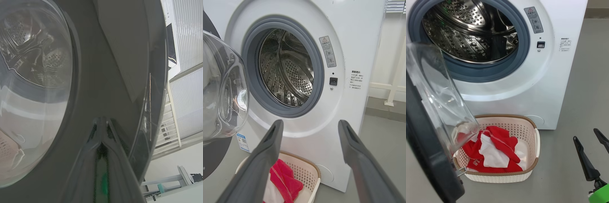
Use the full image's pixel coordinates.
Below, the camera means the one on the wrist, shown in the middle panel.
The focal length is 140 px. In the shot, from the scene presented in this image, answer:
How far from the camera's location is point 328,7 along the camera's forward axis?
33.5 centimetres

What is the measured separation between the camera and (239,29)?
1.621 feet

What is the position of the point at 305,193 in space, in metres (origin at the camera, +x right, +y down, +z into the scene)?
(0.004, 0.373, 0.531)

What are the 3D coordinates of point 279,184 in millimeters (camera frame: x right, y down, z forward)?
(-86, 277, 442)

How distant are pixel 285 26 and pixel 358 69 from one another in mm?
238

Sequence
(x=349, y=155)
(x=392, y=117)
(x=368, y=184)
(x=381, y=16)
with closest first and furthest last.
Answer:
(x=368, y=184) < (x=349, y=155) < (x=381, y=16) < (x=392, y=117)

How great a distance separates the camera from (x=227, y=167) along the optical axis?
677mm

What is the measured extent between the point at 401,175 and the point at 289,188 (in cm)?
54.8

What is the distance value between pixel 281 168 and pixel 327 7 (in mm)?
493

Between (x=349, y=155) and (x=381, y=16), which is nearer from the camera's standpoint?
(x=349, y=155)

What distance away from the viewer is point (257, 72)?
599 millimetres

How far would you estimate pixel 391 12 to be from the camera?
110.4 centimetres

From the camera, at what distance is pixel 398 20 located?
1.108 meters

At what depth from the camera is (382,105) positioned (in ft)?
3.956

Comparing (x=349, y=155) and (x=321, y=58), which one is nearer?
(x=349, y=155)

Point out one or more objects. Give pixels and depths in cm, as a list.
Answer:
- white railing (402, 57): 106.2 cm

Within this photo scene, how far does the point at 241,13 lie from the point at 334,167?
2.035 feet

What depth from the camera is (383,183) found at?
57 mm
